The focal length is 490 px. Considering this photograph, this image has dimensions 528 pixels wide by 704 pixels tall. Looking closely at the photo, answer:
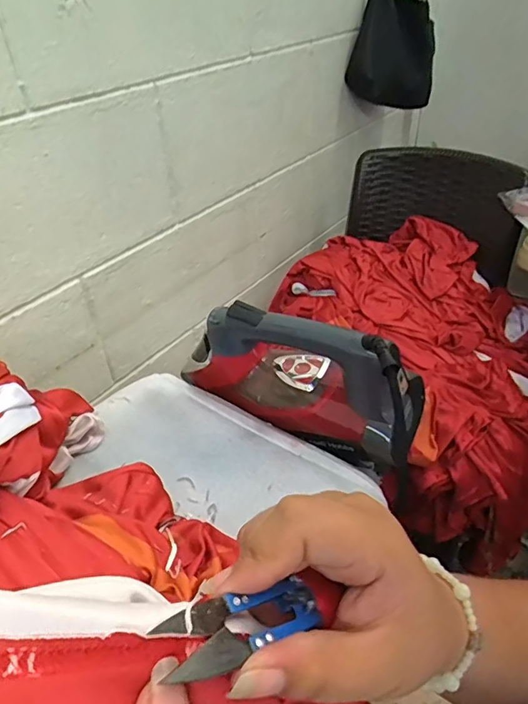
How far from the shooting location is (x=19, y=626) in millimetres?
130

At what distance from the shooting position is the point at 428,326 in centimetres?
90.6

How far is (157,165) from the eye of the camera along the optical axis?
717mm

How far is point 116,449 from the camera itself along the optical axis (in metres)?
0.50

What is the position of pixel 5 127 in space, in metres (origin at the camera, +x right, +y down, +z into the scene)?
(-0.280, -0.244, 0.533)

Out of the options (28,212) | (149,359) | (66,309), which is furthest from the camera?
(149,359)

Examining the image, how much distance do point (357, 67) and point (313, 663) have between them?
1.12m

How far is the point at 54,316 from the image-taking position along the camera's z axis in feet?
2.21

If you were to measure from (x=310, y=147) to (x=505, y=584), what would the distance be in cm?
92.6

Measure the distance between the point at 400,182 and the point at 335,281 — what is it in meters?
0.28

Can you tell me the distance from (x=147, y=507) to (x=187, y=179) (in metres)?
0.55

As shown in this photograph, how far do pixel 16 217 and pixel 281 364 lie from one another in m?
0.35

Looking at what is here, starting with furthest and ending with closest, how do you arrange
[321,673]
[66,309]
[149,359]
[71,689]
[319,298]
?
[319,298] > [149,359] > [66,309] > [321,673] > [71,689]

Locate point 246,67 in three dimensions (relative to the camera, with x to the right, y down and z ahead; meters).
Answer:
(-0.028, -0.458, 0.792)

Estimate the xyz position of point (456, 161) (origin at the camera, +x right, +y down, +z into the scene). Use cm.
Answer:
(37.0, -36.6, 94.6)

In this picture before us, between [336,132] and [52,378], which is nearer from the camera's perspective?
[52,378]

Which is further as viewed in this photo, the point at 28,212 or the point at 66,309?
the point at 66,309

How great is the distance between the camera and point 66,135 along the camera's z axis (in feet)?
1.94

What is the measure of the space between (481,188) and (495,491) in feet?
1.84

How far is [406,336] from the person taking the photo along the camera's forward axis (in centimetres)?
88.0

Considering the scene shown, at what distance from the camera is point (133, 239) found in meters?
0.74

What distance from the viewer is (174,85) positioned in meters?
0.69

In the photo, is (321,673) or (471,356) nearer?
(321,673)
